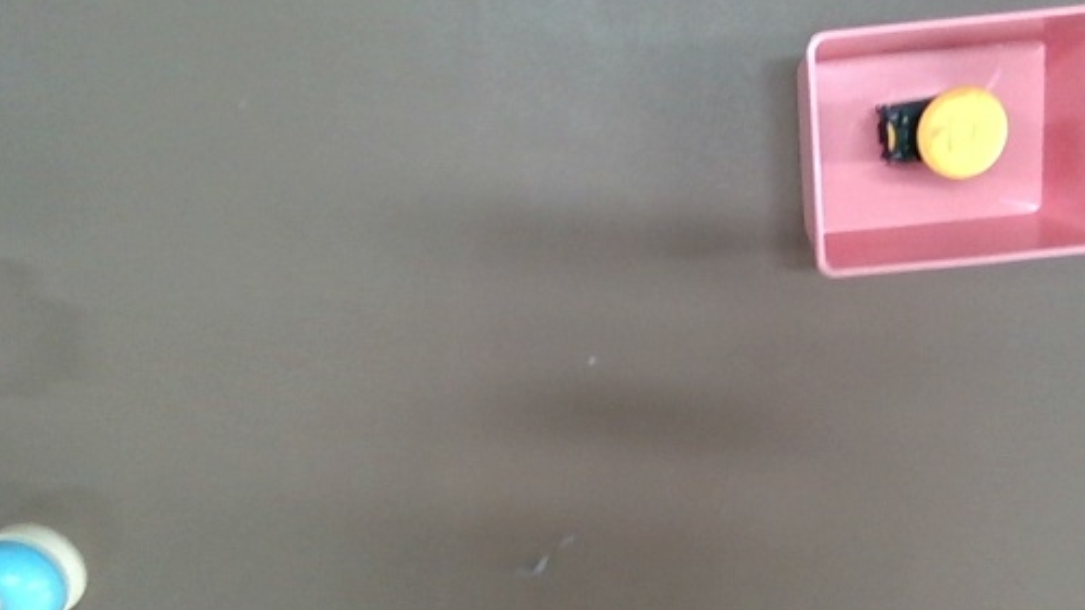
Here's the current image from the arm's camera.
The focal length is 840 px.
Question: If I push the yellow button located at x=962, y=133 from its right side, will it move away from the centre or toward the centre of the photo?
Answer: Toward the centre

Question: If the frame stays fixed, which way must the picture move to put the yellow button located at x=962, y=133 in the centre, left or right?
Answer: Left

